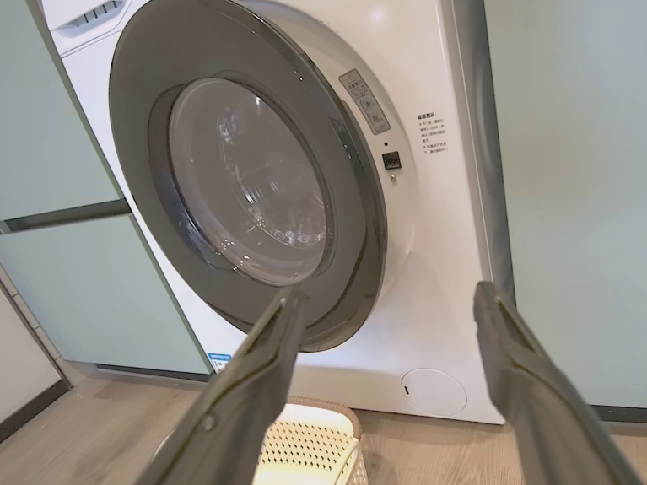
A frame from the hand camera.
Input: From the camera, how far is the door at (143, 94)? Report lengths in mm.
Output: 627 mm
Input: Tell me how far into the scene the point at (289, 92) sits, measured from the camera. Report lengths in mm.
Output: 458 mm
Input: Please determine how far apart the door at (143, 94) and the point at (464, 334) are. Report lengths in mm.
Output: 587 mm
